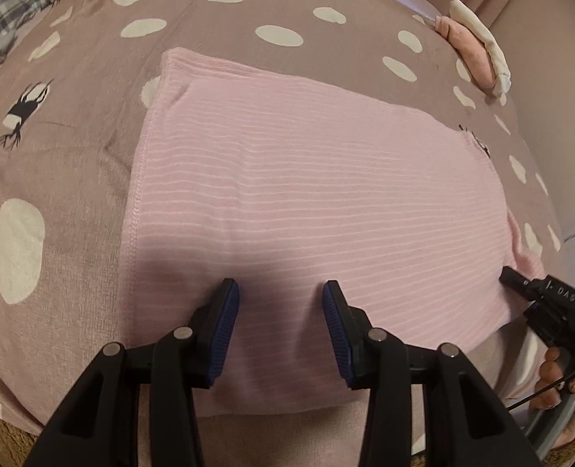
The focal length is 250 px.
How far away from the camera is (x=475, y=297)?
167 mm

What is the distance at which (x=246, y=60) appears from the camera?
0.682ft

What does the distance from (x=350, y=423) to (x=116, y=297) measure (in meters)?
0.146

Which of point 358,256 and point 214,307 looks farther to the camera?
point 358,256

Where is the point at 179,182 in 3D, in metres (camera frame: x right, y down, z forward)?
(-0.056, -0.026, 0.118)

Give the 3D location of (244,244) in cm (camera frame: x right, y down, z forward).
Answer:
(-2.2, 0.6, 12.7)

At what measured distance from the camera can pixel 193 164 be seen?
0.127 meters

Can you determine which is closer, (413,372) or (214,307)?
(413,372)

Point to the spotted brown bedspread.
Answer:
(60,187)

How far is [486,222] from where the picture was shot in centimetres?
20.5

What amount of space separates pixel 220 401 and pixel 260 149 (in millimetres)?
147

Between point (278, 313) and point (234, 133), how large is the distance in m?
0.113

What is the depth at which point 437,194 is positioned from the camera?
0.190m

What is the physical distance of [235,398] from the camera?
9.9cm

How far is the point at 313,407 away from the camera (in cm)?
10.8

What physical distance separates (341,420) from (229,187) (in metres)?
0.147

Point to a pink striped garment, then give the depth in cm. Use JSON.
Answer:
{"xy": [315, 187], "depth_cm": 15.4}

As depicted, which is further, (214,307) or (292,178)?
(292,178)

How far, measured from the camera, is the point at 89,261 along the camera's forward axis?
10.4 cm
